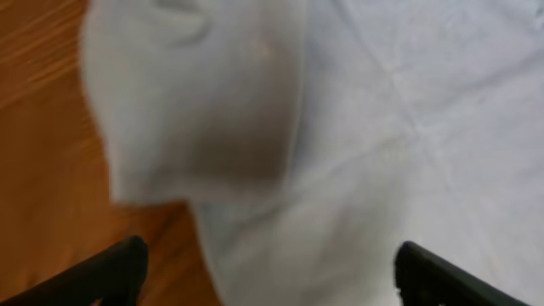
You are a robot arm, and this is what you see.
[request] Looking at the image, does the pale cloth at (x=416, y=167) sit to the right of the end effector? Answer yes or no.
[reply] yes
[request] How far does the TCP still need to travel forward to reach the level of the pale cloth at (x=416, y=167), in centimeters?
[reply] 5.7 centimeters more.
